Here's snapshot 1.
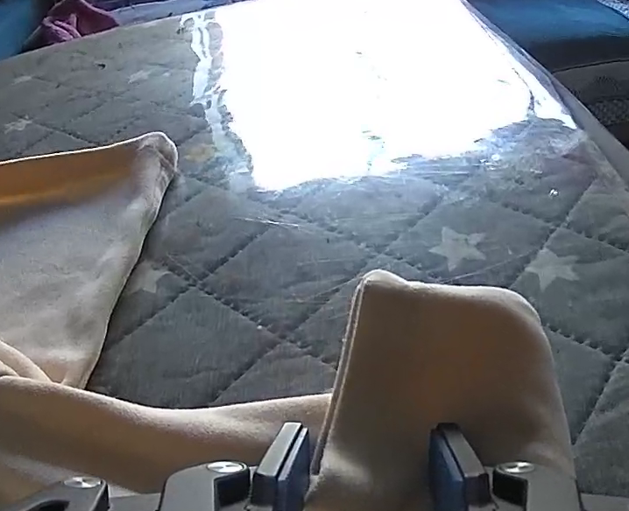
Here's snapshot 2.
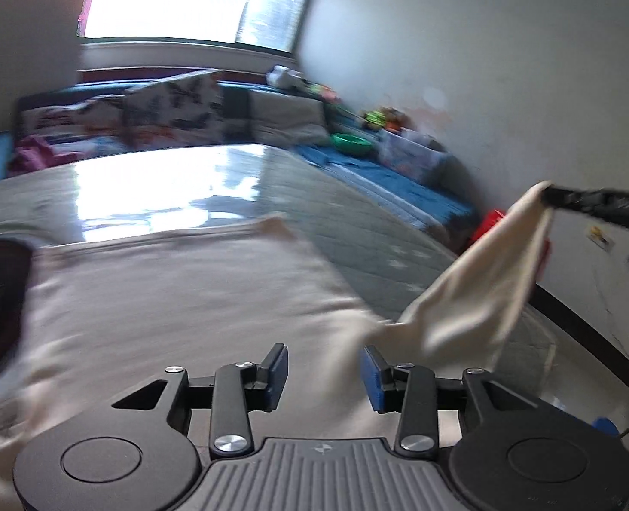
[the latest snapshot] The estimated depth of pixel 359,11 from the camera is 217 centimeters.
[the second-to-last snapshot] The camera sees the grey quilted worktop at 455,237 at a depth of 26 centimeters.
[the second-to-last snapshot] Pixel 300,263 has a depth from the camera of 26 centimeters.
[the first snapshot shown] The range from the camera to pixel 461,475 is 10 centimeters.
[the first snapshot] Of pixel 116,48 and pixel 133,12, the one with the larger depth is pixel 133,12.
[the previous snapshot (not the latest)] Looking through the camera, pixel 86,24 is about 152 centimeters away.
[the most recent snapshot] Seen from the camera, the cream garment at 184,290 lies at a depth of 25 centimeters.
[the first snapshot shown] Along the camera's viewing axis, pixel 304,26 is 52 centimeters out.
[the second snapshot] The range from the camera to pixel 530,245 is 23 centimeters.
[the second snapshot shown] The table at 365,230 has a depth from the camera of 44 centimeters.
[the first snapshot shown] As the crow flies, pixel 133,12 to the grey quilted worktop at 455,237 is 157 centimeters.
